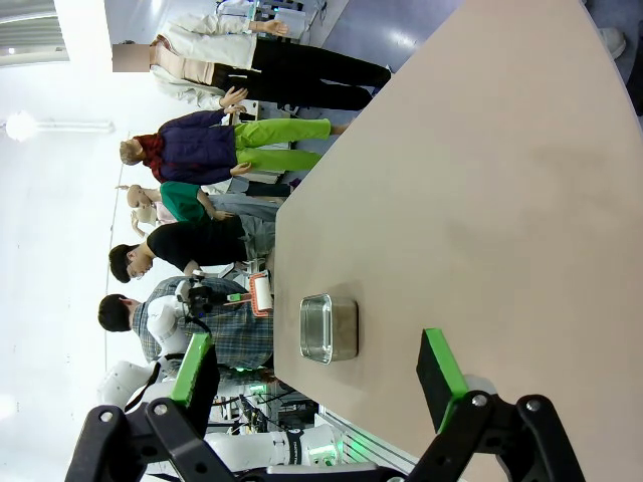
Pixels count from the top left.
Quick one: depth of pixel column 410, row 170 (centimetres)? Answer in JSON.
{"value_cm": 51.6}
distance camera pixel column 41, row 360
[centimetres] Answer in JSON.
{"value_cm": 378.4}
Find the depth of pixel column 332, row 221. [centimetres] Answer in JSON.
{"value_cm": 80.0}
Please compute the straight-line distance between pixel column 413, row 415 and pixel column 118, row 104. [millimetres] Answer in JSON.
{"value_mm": 5835}
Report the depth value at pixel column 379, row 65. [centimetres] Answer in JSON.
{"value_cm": 217.7}
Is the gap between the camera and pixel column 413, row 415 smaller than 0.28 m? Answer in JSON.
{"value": false}
